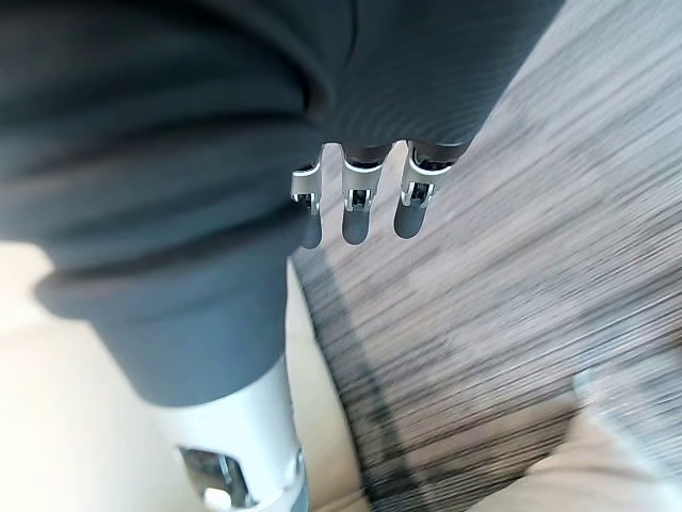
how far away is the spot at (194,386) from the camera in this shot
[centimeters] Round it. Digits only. 7
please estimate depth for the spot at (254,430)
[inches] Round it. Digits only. 3
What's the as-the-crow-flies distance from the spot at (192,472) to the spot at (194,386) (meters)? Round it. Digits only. 0.03
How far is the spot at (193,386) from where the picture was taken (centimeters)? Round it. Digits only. 7
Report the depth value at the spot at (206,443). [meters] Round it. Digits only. 0.07
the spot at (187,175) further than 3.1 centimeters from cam yep
